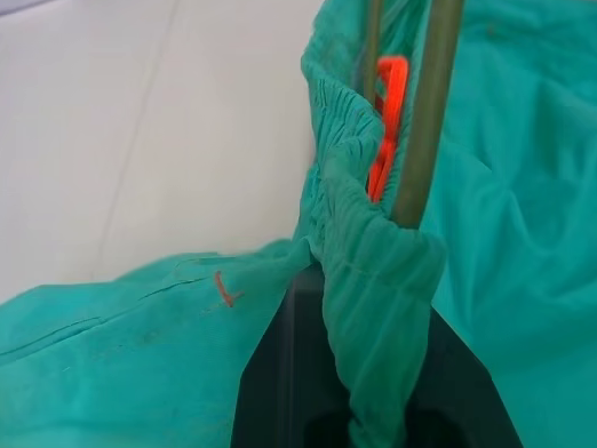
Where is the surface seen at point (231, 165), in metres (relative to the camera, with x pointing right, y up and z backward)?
(-0.039, 0.034, -0.266)

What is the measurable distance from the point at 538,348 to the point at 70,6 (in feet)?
1.532

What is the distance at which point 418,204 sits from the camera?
62 millimetres

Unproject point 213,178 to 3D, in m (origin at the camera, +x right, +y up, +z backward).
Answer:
(-0.049, 0.026, -0.265)

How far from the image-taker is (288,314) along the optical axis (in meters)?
0.064

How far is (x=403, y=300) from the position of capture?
0.058 meters

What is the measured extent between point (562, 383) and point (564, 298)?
0.094 feet

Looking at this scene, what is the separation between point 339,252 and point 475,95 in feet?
0.592

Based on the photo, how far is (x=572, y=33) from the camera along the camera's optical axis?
0.215 meters

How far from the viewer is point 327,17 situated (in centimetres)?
13.2

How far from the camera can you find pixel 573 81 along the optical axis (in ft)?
0.679

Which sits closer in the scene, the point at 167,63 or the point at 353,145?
the point at 353,145

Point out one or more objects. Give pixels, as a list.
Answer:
- orange cord (388, 108)

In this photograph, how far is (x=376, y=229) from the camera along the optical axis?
0.194 ft

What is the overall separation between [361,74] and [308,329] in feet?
0.279

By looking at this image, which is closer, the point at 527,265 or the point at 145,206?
the point at 527,265

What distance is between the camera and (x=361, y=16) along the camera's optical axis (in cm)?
12.9

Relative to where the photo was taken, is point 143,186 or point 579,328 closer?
point 579,328
